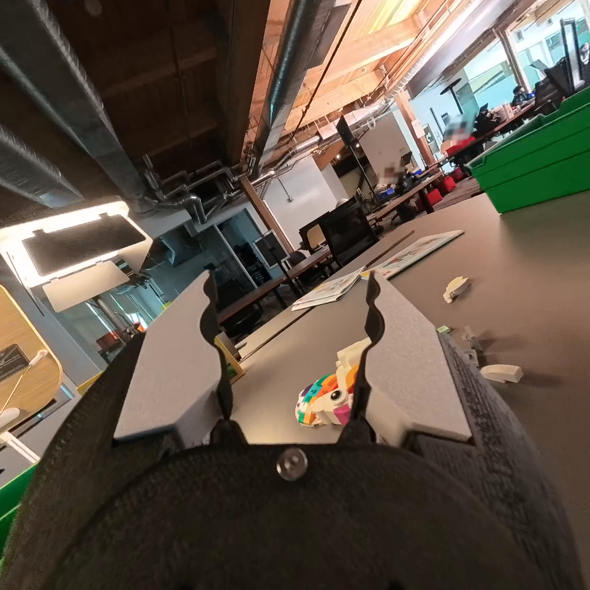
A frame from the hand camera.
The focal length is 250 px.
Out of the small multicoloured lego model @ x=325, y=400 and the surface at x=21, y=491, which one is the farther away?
The surface at x=21, y=491

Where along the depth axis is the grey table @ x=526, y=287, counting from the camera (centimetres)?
23.0cm

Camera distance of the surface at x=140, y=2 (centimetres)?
221.5cm

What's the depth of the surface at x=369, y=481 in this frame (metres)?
0.048m

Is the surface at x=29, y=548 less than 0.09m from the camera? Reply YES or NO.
YES

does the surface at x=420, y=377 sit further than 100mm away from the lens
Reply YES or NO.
NO

